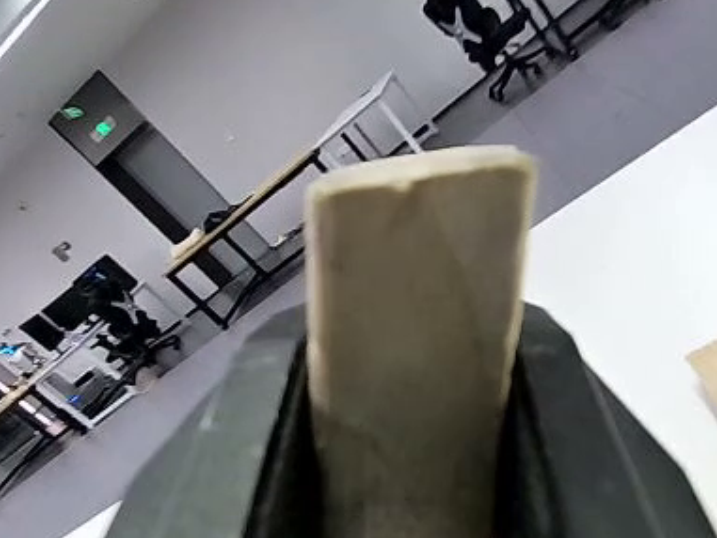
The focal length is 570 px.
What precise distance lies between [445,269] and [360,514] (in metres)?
0.03

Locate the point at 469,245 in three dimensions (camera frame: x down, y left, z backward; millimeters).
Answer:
(-2, -12, -60)

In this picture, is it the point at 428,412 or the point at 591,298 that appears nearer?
the point at 428,412

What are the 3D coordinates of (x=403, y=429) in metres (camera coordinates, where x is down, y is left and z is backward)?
(0.019, -0.005, -0.067)

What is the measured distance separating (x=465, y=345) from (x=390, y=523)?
25 millimetres

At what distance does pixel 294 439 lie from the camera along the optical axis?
6.6 centimetres

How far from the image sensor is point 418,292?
0.06m

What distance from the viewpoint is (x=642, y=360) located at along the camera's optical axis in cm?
28.4

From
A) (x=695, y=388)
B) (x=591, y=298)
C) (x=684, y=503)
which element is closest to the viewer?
(x=684, y=503)

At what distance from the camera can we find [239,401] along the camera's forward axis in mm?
68

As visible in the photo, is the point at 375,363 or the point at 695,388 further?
the point at 695,388

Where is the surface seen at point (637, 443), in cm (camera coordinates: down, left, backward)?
(1.9, -3.0, -5.9)

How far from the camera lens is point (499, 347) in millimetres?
64

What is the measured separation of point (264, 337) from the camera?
7.8cm

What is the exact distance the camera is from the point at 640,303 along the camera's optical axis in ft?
1.03

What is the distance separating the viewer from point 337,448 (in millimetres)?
68

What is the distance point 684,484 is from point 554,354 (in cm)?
1.9

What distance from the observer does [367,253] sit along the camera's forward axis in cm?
6.1

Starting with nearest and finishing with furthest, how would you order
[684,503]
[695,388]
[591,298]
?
[684,503], [695,388], [591,298]

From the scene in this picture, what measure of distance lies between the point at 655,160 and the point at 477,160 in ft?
1.36

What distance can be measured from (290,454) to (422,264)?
0.083ft
